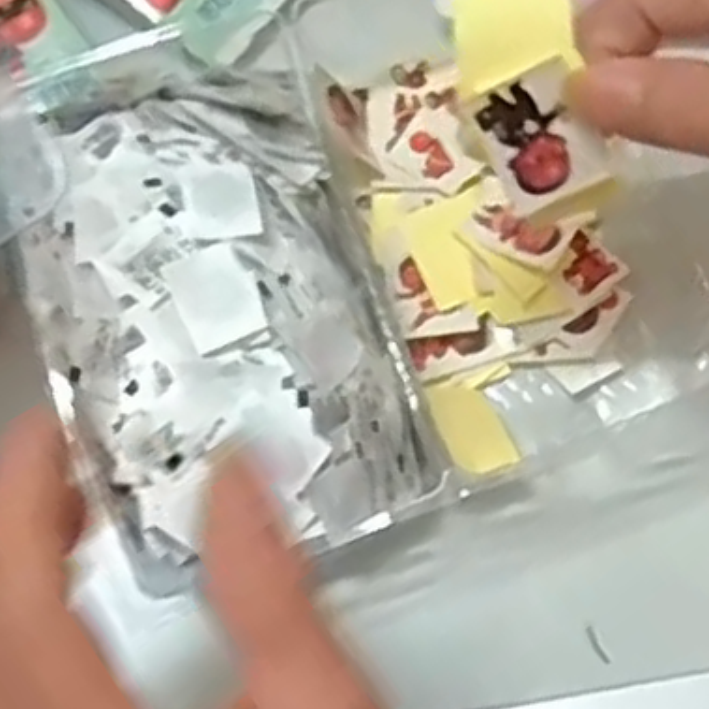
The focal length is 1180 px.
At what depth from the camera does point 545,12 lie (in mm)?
306

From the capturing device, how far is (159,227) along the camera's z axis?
0.385 m

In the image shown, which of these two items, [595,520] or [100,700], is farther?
[595,520]

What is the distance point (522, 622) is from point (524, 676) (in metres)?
0.018

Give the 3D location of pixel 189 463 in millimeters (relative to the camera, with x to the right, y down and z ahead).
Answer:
(-49, 33, 370)

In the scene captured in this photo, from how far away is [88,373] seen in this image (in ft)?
1.218

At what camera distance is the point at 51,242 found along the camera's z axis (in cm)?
38.1

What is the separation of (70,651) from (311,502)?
0.130 meters

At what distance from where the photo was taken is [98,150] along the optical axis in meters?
0.404

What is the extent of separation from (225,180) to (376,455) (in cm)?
10.3

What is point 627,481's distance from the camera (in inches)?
16.19

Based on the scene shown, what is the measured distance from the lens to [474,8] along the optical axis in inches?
12.12

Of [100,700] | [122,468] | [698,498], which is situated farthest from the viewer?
[698,498]

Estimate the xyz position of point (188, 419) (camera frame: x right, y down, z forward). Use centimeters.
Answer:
(-5.0, 2.0, 37.1)

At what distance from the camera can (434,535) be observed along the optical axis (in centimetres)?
42.0

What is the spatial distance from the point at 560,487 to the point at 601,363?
0.156 ft

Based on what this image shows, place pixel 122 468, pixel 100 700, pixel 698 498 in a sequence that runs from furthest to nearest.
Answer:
1. pixel 698 498
2. pixel 122 468
3. pixel 100 700

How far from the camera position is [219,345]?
37.6cm

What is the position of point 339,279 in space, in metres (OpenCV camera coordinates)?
(-0.005, -0.025, 0.397)

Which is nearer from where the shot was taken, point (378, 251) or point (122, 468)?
point (122, 468)

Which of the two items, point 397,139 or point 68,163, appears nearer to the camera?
point 68,163

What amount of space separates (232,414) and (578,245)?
5.69 inches
